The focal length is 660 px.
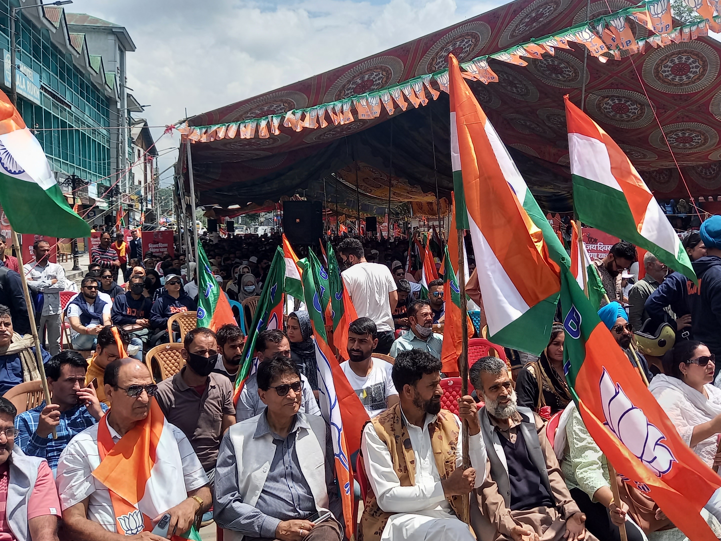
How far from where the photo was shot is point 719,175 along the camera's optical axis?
9997 mm

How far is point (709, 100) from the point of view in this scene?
7.49 m

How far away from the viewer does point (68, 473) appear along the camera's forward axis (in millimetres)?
2936

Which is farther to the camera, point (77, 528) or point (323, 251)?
point (323, 251)

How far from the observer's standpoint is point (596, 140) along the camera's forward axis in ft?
11.9

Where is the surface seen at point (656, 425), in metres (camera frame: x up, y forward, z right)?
(-0.61, 2.53, 1.17)

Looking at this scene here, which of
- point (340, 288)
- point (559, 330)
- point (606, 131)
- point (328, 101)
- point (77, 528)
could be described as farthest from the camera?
point (606, 131)

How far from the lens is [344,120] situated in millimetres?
7363

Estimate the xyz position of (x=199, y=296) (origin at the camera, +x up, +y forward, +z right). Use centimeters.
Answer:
(-25, 663, -158)

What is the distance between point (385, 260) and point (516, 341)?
38.5ft

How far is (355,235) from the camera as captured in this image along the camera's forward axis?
24.4m

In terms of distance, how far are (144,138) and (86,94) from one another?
26051 mm

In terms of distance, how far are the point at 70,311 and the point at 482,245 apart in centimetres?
497

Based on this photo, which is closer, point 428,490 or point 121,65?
point 428,490

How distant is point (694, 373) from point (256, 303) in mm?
5432

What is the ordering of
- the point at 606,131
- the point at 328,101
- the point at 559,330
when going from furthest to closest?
the point at 606,131
the point at 328,101
the point at 559,330

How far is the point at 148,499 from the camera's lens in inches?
116

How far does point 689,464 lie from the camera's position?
8.07 feet

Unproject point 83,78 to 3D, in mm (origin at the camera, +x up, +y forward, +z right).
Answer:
(11988, 42685, -17168)

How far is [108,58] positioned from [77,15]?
4.07 m

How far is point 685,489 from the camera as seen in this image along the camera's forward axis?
2.48 meters

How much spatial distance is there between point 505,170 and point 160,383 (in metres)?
2.40
